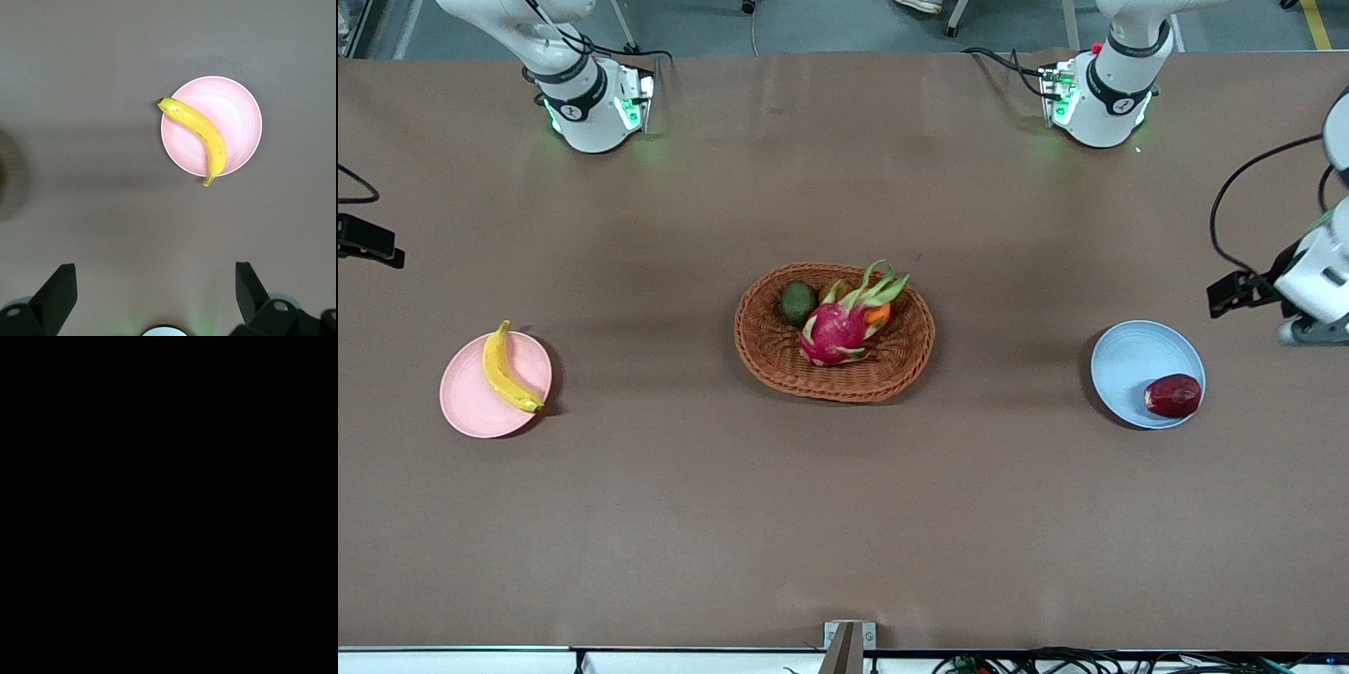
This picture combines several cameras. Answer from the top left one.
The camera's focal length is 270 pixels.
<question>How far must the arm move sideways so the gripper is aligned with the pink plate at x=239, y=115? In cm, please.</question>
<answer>For the pink plate at x=239, y=115: 14cm right.</answer>
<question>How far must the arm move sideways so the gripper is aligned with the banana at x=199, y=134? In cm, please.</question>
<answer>For the banana at x=199, y=134: 6cm right.</answer>
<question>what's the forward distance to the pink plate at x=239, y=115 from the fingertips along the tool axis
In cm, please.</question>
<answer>Estimated 39cm.</answer>
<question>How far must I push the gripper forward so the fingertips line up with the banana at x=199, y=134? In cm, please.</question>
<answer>36cm in the pointing direction.</answer>
